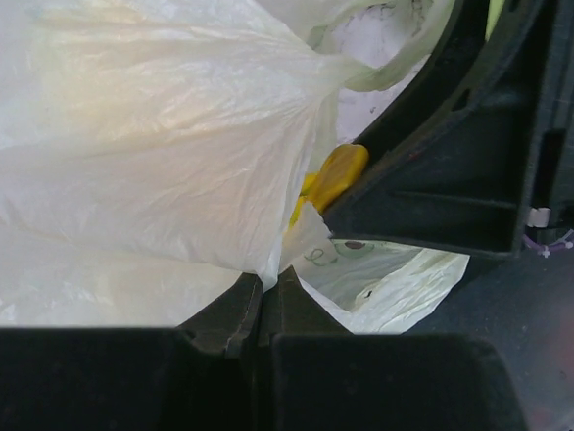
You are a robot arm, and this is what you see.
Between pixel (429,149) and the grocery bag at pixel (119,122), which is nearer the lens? pixel (429,149)
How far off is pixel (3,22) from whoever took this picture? 0.268 m
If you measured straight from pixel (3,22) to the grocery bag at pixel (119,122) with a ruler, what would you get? 0.105 m
